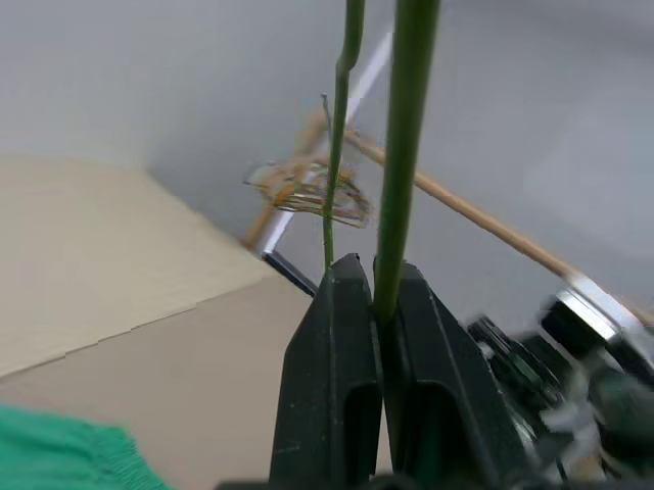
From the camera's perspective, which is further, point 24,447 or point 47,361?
point 47,361

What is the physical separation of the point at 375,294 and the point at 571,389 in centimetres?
28.5

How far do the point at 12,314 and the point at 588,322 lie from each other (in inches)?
18.58

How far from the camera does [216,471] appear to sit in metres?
0.318

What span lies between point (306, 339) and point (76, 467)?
0.277 m

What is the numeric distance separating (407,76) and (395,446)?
6.0cm

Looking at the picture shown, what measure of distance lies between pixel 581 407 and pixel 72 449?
35.4cm

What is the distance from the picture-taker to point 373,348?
6.4 centimetres

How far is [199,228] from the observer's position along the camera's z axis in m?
0.798

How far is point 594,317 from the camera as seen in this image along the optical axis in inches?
11.32

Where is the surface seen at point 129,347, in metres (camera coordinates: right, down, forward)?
(-0.197, 0.102, 0.394)

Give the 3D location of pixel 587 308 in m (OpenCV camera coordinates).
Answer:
(0.189, 0.047, 0.291)

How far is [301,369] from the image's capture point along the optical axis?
0.210ft

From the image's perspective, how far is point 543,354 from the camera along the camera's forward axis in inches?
11.60

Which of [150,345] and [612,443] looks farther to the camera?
[150,345]

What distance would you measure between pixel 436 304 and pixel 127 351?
15.44 inches

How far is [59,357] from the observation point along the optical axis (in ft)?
1.110

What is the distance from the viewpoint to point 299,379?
0.063 metres

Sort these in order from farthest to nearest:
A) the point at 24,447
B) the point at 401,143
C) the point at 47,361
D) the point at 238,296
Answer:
the point at 238,296 → the point at 47,361 → the point at 24,447 → the point at 401,143

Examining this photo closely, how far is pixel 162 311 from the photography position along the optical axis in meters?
0.477

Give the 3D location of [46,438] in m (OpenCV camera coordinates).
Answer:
(-0.185, 0.127, 0.260)

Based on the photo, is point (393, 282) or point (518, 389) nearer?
point (393, 282)

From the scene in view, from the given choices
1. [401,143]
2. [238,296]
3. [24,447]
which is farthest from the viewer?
[238,296]
